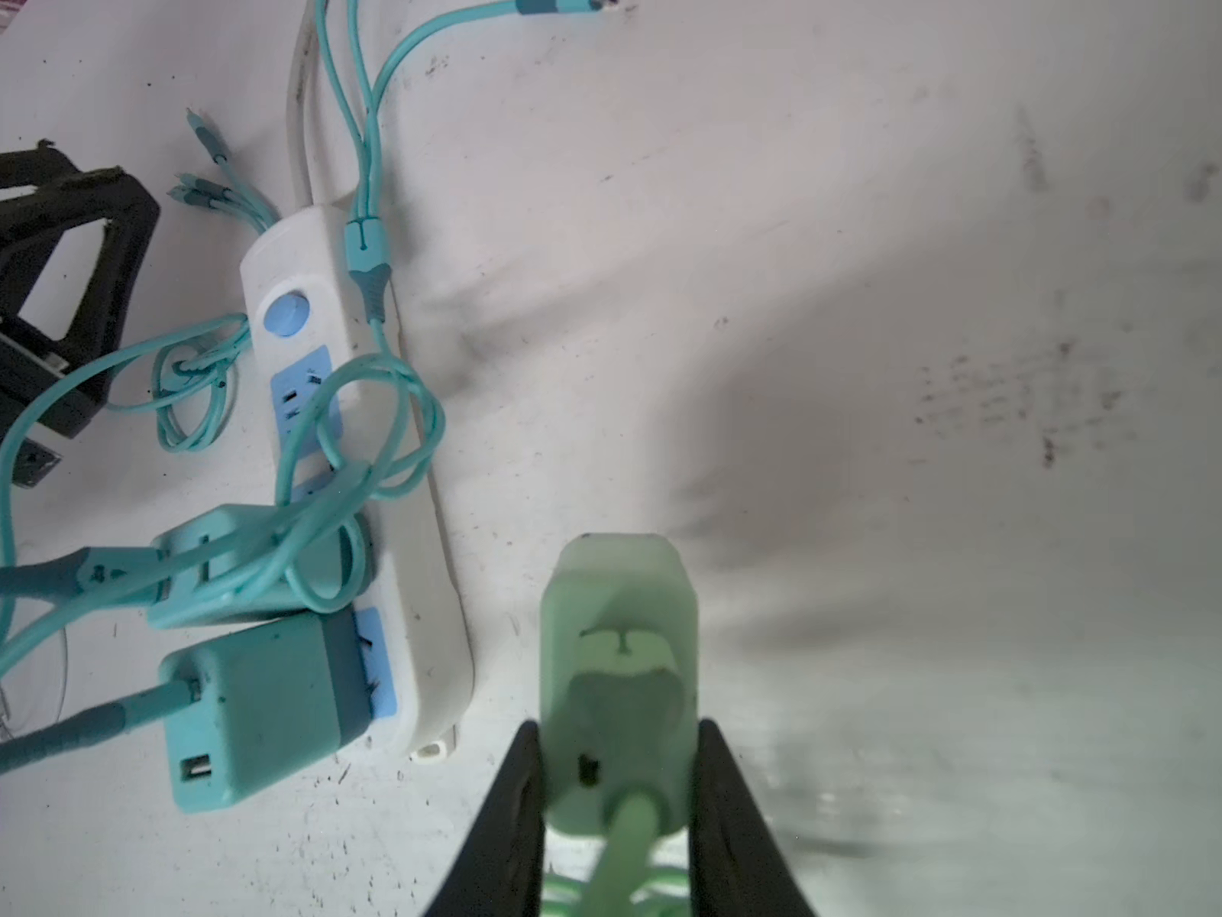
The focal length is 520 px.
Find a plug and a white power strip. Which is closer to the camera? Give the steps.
Plug: at (281, 708), depth ≈ 14.7 cm
White power strip: at (311, 335), depth ≈ 19.1 cm
Depths: 14.7 < 19.1
Answer: plug
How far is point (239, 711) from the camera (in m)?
0.14
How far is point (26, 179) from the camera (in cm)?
19.4
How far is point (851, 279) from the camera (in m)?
0.14
